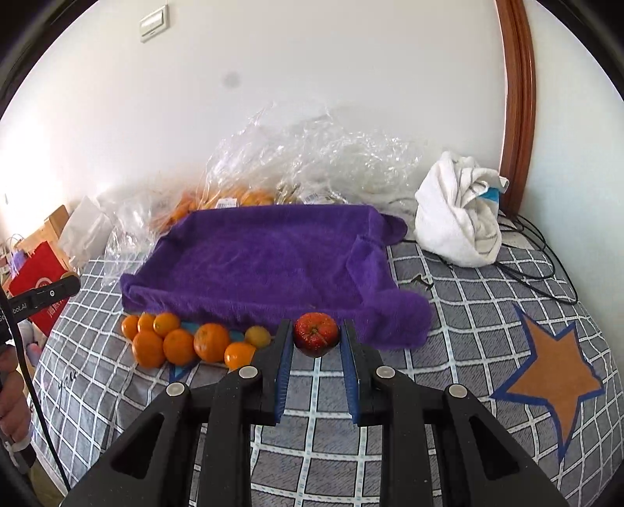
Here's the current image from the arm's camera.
the spot where the white cloth seen at <458, 227> is: what camera-relative move (left/right, up/down, forward/back) gets the yellowish fruit seen at <256, 335> there?
[A] 23.0 cm left; 11.3 cm down; 3.3 cm forward [B] 23.0 cm right; 11.3 cm up; 3.3 cm forward [C] 23.0 cm right; 11.3 cm down; 3.3 cm forward [D] 23.0 cm left; 11.3 cm up; 3.3 cm forward
[B] 23.0 cm right; 11.3 cm up; 3.3 cm forward
If the robot picked up the white cloth seen at <458, 227>, which horizontal direction would it need to carry it to reach the small red fruit seen at <315, 330>?
[A] left [B] right
[A] left
Does moving the yellowish fruit seen at <256, 335> to where the small red fruit seen at <315, 330> is mean moving it farther from the camera or closer to the camera?
[A] farther [B] closer
[B] closer
